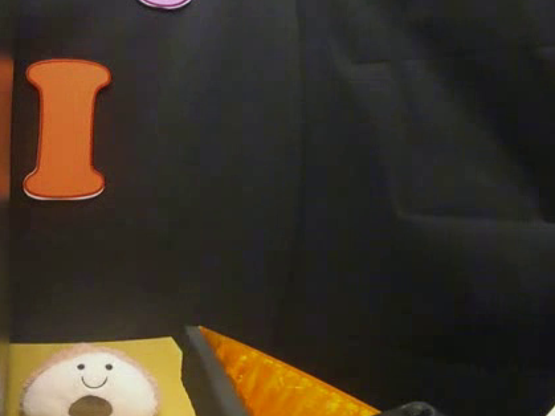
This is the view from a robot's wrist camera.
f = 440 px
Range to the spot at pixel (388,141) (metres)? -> 0.982 meters.
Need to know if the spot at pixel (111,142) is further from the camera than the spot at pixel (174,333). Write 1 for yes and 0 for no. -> 0
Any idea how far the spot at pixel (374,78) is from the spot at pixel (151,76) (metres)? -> 0.542 meters or so.
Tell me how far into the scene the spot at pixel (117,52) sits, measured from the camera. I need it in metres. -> It's about 0.780 meters away.
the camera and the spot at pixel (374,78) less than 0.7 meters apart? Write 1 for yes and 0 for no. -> 0
